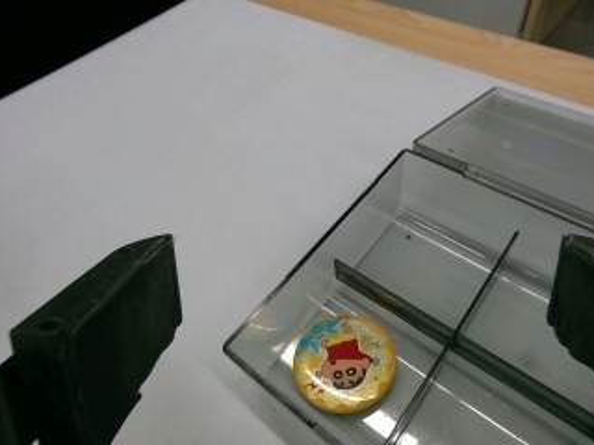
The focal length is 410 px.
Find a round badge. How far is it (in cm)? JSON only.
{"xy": [346, 356], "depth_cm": 17.1}
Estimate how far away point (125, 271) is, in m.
0.07
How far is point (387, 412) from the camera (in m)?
0.16
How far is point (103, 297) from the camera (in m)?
0.07
